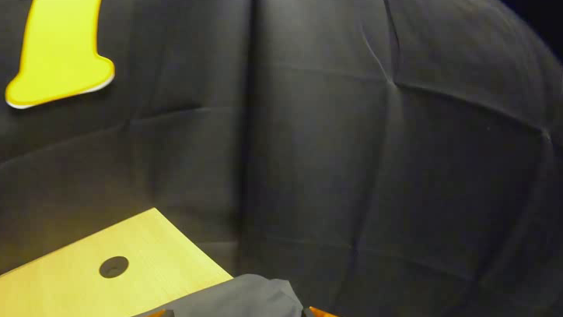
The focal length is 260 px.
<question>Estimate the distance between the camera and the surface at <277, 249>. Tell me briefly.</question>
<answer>Roughly 56.3 centimeters from the viewpoint.</answer>
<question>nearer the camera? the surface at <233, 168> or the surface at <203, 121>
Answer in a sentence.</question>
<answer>The surface at <203, 121> is nearer.</answer>
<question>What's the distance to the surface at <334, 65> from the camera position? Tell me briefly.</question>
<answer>Approximately 44.0 centimeters.</answer>
